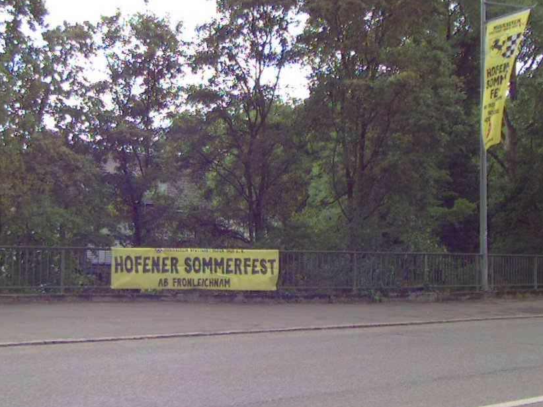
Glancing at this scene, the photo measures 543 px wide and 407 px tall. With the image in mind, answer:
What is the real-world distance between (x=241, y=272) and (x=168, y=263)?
1767mm

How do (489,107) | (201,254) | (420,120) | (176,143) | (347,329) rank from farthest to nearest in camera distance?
(176,143) → (489,107) → (420,120) → (201,254) → (347,329)

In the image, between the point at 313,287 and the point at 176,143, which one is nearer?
the point at 313,287

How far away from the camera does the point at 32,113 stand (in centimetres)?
1715

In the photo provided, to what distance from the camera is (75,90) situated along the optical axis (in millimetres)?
19250

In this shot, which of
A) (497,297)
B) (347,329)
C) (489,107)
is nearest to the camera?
(347,329)

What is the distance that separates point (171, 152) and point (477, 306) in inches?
380

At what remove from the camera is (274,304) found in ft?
44.5

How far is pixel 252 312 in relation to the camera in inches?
474

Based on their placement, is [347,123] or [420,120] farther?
[347,123]

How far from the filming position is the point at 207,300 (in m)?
13.6

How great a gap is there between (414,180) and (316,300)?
18.5ft

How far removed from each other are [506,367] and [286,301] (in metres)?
6.66

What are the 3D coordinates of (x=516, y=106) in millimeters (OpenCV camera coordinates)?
(11901, -4584, 35026)

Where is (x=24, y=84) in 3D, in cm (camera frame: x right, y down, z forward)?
(-634, -298, 1617)

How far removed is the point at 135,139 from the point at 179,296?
6.12 m

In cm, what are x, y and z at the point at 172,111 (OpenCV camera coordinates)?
(-295, -264, 1930)

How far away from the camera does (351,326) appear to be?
11.0 meters

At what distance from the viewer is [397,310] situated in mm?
13512

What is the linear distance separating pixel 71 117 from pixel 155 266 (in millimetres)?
8135

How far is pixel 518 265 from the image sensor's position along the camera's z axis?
2084 cm

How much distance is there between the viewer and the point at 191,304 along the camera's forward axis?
12.8 metres

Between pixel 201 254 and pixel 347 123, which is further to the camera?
pixel 347 123
